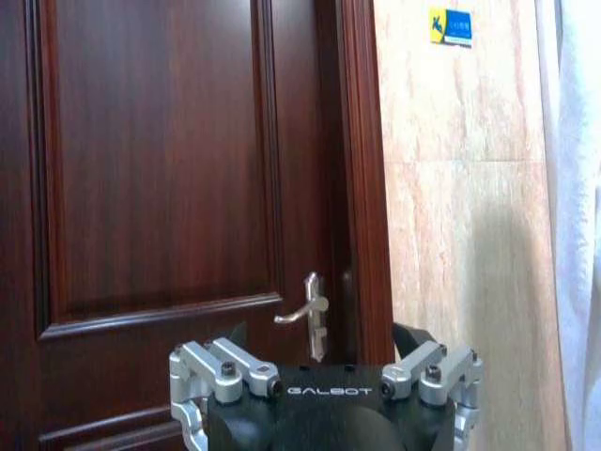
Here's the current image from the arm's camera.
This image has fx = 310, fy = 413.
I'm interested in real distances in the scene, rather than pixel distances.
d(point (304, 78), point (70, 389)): 0.651 m
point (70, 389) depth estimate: 0.534 m
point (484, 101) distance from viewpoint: 0.744 m
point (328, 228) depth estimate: 0.697 m
